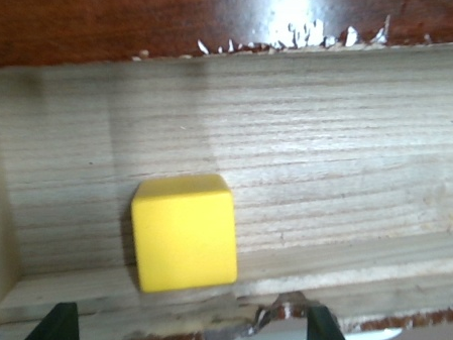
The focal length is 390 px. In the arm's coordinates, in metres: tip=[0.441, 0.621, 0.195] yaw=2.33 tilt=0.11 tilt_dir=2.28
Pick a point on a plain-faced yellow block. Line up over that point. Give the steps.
Plain-faced yellow block: pixel (183, 214)
Spot straight below the gripper: (193, 283)
Offset right in the picture ≈ -0.004 m
Offset up in the picture ≈ 0.036 m
Picture right, in the arm's axes = (cos(yaw), sin(yaw)) = (cos(2.33), sin(2.33)) = (-0.688, 0.725)
Picture up, in the arm's axes = (-sin(yaw), cos(yaw)) = (-0.725, -0.688)
Move = offset right × picture right + offset up × picture up = -0.004 × (-0.688, 0.725) + 0.036 × (-0.725, -0.688) = (-0.023, -0.028) m
Goal = tip + move = (0.441, 0.621) + (-0.023, -0.028) = (0.418, 0.593) m
Length of the move = √((-0.023)² + (-0.028)²) = 0.036 m
Lined up already (within 0.02 m)? 0.036 ≥ 0.02, so no
